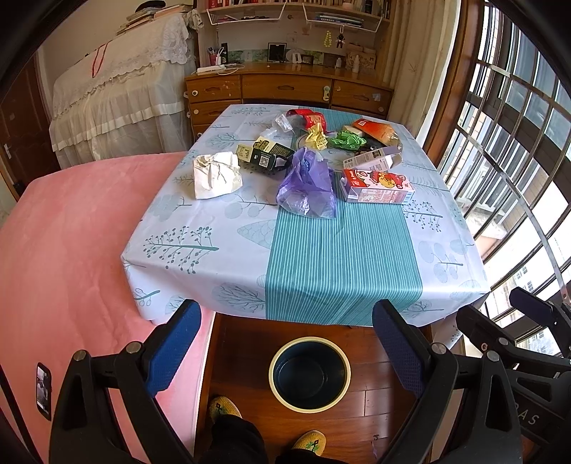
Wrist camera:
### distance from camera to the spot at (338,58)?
around 43.8in

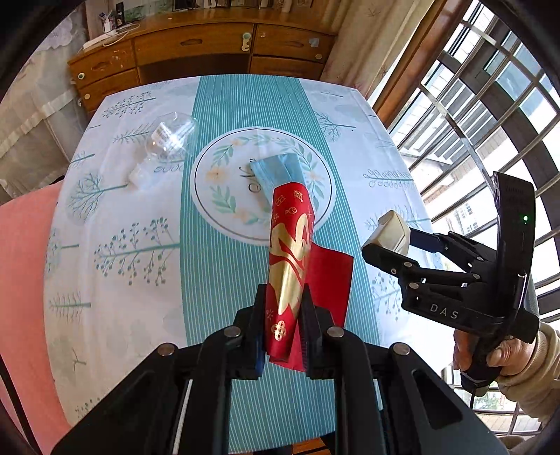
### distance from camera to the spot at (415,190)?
around 13.6in

